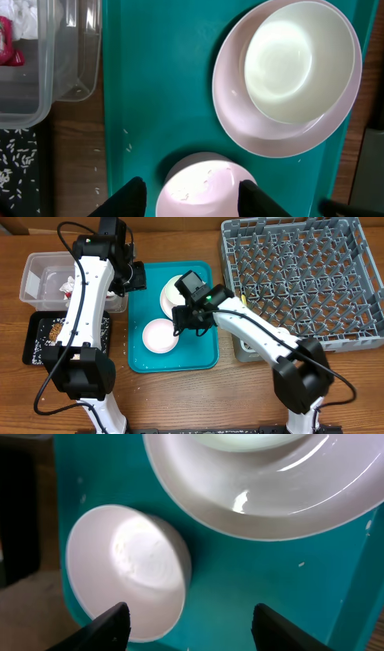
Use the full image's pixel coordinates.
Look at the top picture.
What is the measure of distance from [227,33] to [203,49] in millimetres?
32

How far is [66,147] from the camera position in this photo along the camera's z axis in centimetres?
25.7

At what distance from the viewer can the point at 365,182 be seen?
0.321 metres

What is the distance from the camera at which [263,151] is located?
281 millimetres

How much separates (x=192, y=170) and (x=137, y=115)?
0.324 feet

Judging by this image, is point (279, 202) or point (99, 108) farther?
point (279, 202)

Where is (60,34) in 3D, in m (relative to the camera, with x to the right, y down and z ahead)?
(-0.125, -0.070, 0.212)

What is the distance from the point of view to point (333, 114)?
0.290 metres

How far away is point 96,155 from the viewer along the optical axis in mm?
265

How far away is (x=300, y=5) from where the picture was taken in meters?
0.217

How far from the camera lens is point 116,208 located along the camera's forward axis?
0.214 feet

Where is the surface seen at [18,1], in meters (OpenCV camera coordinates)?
(-0.148, -0.091, 0.190)

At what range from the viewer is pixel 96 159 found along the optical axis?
26.6 cm

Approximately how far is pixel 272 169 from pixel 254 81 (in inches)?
5.06

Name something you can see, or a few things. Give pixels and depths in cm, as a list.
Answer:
- pale plate (237,118): 27.5 cm

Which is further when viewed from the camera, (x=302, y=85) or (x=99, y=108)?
(x=302, y=85)

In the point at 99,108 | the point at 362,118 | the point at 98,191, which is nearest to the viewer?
the point at 99,108

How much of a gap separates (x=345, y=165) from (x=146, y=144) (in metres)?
0.292
